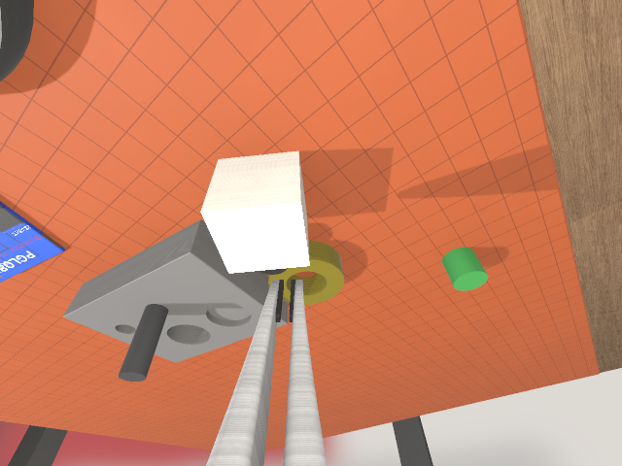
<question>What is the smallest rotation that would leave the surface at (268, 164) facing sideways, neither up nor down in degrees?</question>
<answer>0 degrees.</answer>
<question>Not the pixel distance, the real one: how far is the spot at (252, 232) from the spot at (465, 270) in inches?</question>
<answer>7 inches.</answer>
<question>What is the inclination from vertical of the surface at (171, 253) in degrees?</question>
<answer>0 degrees.</answer>
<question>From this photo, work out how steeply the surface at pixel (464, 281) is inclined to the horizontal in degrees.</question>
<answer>1 degree.</answer>
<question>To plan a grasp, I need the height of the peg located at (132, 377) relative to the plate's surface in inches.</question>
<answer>2 inches.</answer>
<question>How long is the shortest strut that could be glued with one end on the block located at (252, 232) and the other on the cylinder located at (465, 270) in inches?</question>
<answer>5 inches.</answer>
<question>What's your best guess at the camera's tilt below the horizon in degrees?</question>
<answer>46 degrees.</answer>
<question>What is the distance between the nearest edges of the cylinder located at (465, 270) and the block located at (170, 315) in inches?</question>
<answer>5 inches.</answer>
